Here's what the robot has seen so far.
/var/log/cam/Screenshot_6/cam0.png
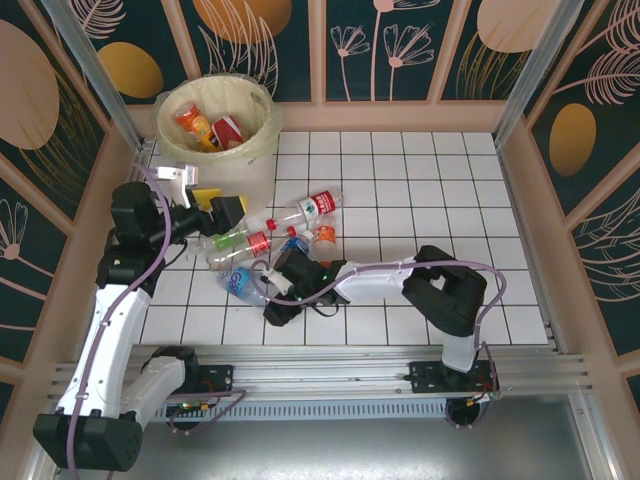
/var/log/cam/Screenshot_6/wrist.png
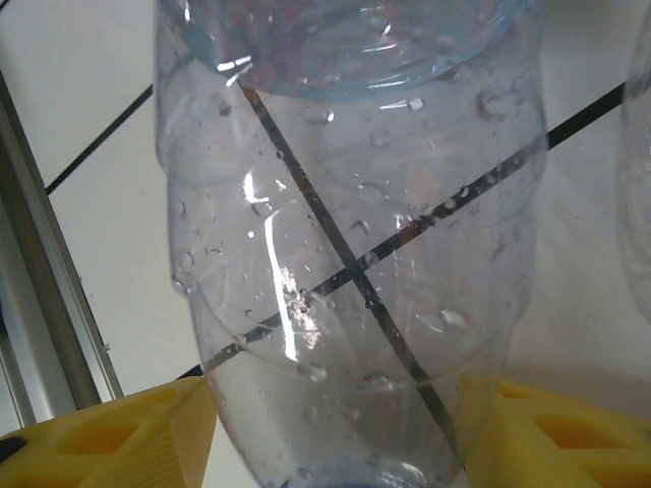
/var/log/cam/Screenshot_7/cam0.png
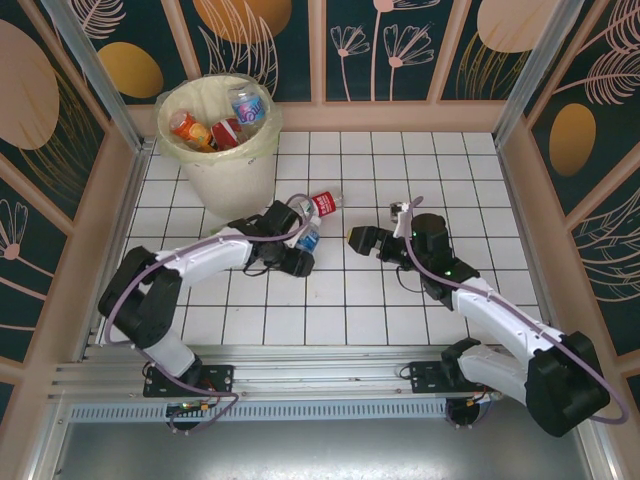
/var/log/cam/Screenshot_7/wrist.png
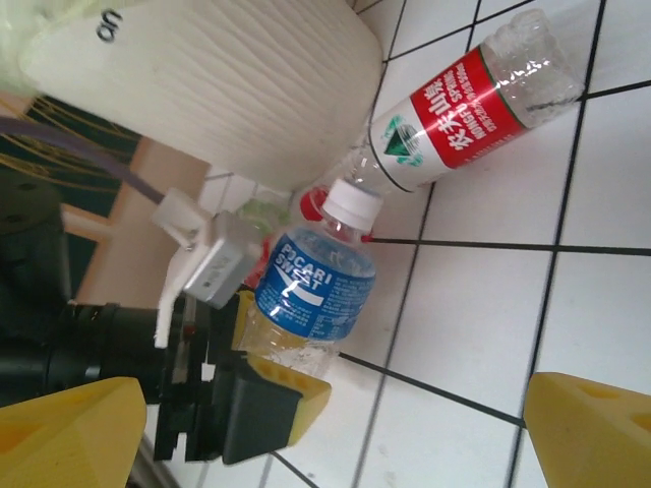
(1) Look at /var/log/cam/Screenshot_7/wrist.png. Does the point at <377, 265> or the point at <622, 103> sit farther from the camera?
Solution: The farther one is the point at <377, 265>.
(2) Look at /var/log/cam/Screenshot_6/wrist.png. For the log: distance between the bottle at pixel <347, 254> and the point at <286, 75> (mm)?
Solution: That's roughly 58 mm.
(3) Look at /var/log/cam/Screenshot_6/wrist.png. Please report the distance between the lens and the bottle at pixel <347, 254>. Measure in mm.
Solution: Depth: 112 mm.
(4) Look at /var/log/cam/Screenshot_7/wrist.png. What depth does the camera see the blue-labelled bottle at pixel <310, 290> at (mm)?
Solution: Close to 217 mm.
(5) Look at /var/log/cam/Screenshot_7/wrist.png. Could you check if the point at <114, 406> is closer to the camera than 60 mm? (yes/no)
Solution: no
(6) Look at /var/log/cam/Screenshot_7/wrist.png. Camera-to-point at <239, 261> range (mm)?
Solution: 207 mm.
